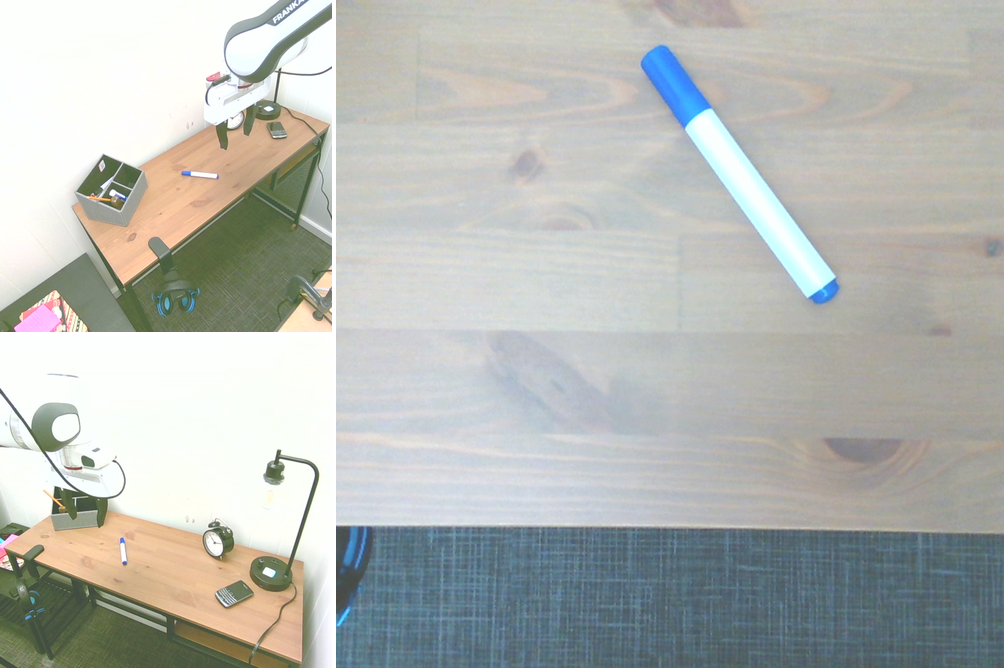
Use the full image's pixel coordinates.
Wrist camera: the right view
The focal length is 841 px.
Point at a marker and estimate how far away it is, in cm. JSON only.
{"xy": [742, 174], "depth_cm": 36.2}
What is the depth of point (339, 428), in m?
0.37
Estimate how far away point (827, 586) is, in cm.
108.3
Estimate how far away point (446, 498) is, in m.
0.37
